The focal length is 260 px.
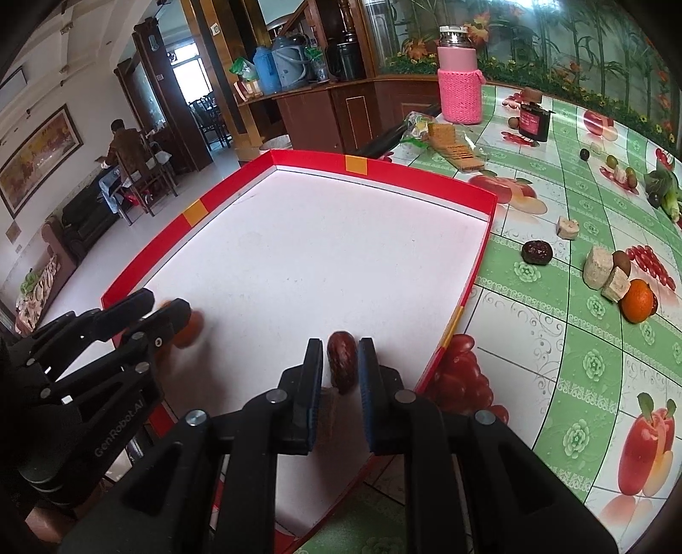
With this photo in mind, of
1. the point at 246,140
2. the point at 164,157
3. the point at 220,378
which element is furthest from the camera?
the point at 164,157

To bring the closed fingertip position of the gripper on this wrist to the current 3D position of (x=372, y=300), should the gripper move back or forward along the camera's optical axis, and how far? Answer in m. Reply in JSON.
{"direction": "forward", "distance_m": 0.031}

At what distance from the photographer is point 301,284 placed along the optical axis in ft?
0.586

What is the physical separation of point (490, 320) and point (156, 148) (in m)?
3.680

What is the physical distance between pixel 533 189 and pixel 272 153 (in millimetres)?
305

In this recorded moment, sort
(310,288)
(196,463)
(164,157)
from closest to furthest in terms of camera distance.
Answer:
(196,463) < (310,288) < (164,157)

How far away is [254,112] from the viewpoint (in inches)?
63.15

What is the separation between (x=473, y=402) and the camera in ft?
0.372

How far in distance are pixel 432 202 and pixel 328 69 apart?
1.388m

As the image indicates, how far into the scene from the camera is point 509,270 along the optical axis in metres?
0.161

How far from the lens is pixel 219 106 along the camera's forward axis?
167.6cm

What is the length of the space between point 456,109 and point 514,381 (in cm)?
42.8

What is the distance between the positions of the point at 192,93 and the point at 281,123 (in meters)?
2.855

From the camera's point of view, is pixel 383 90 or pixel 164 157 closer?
pixel 383 90

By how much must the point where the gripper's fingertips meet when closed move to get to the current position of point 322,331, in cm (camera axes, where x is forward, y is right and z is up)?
(2.4, -1.0, 0.7)

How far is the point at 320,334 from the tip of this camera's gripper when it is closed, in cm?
2.6

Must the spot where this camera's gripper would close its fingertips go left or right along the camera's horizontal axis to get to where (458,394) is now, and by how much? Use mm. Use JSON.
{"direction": "right", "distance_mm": 62}

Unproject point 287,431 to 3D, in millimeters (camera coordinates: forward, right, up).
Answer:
(64, -14, -42)

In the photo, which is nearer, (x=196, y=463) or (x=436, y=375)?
(x=196, y=463)

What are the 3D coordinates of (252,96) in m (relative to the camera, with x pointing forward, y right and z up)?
(1.410, -0.586, 1.275)

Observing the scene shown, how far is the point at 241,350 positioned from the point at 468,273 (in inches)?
6.12

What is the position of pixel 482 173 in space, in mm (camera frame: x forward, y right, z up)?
(247, 163, 122)

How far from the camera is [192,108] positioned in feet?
9.491

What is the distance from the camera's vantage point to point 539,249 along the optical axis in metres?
0.148

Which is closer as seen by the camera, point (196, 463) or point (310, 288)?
point (196, 463)

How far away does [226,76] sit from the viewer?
1362 mm

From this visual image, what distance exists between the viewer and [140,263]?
0.204 meters
